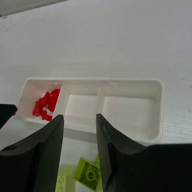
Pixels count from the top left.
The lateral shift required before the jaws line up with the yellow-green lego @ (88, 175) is 0.010m right.
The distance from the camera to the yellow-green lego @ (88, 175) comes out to 0.227m.
